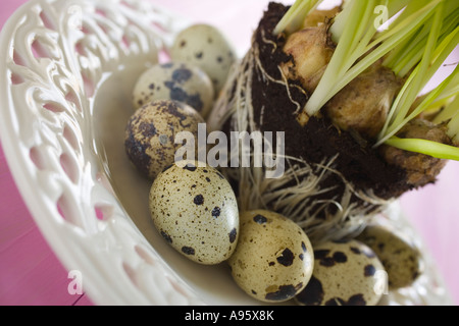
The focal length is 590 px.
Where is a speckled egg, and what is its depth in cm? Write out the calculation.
Position in the image: (196, 212)
Edges: (169, 166), (223, 260)
Apparent span = √((223 - 169)² + (260 - 166)²) = 108 px
Physical span ≈ 3.2 cm
Depth = focal length × physical span / apparent span = 590 × 3.2 / 108 = 17.5 cm
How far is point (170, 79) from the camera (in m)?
0.213
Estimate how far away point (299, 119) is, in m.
0.185
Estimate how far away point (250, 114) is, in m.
0.198
